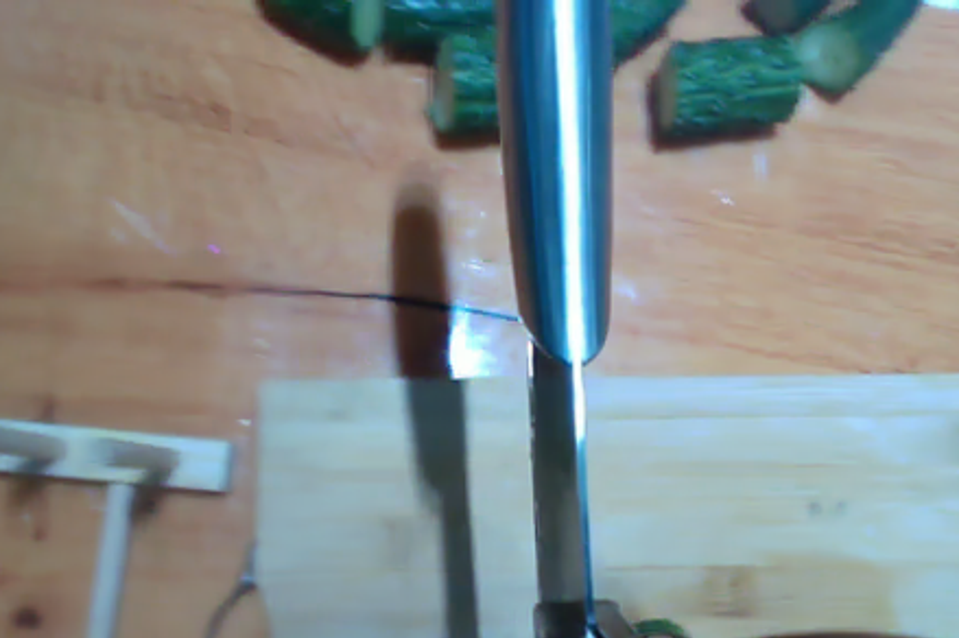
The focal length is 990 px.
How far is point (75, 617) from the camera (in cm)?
38.3
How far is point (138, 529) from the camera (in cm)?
38.7
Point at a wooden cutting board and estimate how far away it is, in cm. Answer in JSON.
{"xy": [815, 501], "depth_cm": 37.8}
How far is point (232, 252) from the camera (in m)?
0.403
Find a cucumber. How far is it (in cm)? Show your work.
Position in the image: (728, 77)
Opposite edges: (656, 92), (800, 83)
Apparent span = √((800 - 656)² + (92 - 83)²) = 144 px
Real span ≈ 5.4 cm
Depth = focal length × real span / apparent span = 990 × 5.4 / 144 = 37.1 cm
